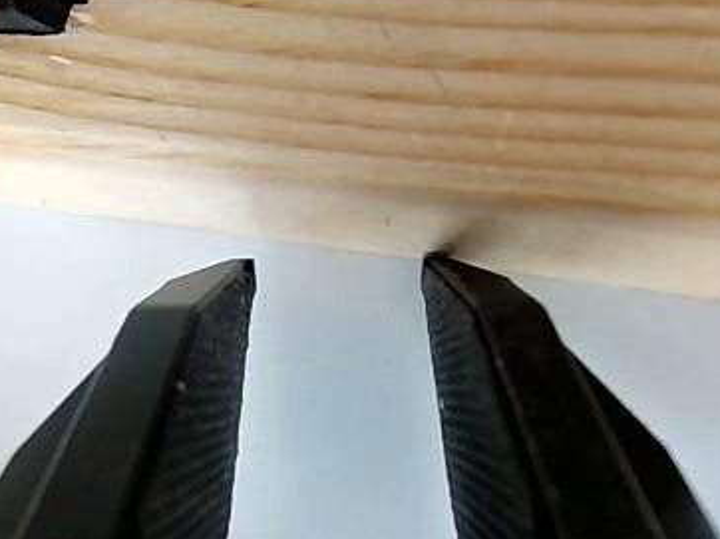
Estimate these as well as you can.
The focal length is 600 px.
From where the camera stands, is the point at (416, 305) or the point at (213, 520) closer?
The point at (213, 520)
Find the distance between the point at (589, 380) and the camera. Answer in m.
0.067 m
Estimate the camera's range to the point at (398, 164). Answer in m.
0.080 m
How far do you reckon the point at (158, 370) is from the point at (213, 520) in m?
0.022 m
Can you tell how far the point at (545, 64) is from the camera in m?
0.080 m
What's the distance from my viewpoint to the point at (158, 370) in m?
0.064 m
Depth to the point at (551, 144), please. Answer in m.
0.078 m
How far is the point at (551, 144) away from the point at (545, 64) in m?
0.011 m
